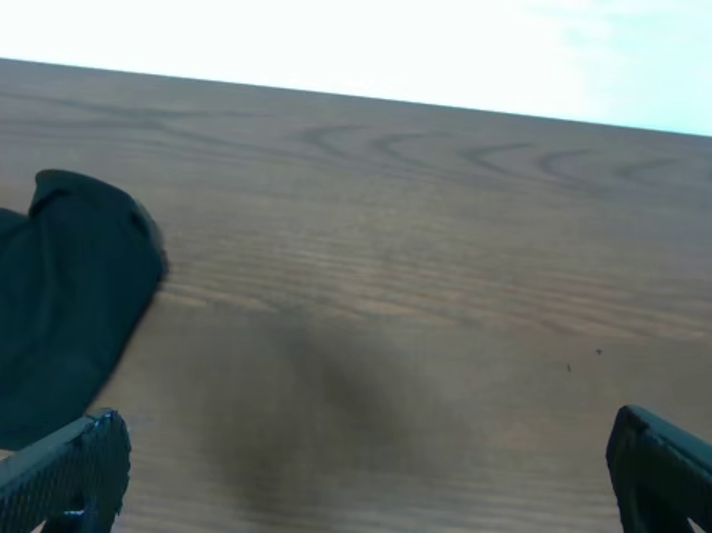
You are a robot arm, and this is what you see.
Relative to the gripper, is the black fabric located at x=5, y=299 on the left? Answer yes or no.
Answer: yes
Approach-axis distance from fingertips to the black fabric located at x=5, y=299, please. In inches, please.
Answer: 9.6
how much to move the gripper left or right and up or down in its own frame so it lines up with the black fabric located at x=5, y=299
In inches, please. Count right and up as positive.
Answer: [-10.2, -4.7]
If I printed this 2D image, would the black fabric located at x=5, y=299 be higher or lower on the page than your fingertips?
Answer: higher
